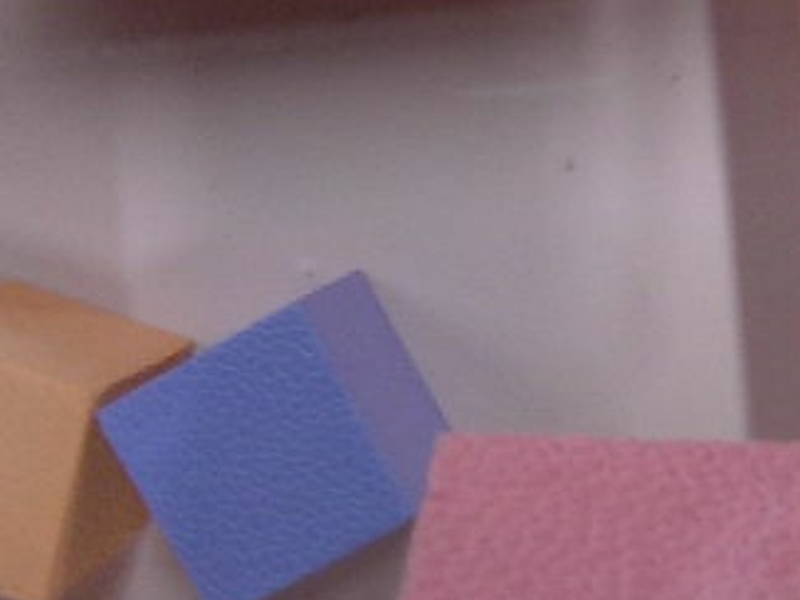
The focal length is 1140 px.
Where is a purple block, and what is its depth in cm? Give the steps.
Pixel: (275, 453)
Edge pixels: (157, 518), (419, 374)
Size in the image = sqrt((419 - 157)^2 + (518 - 374)^2) = 299 px
Actual size: about 8.0 cm
Distance from the camera = focal length * actual size / size in the image = 1140 * 8.0 / 299 = 30.5 cm
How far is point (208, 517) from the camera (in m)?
0.29
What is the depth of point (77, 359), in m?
0.31
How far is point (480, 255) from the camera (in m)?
0.34
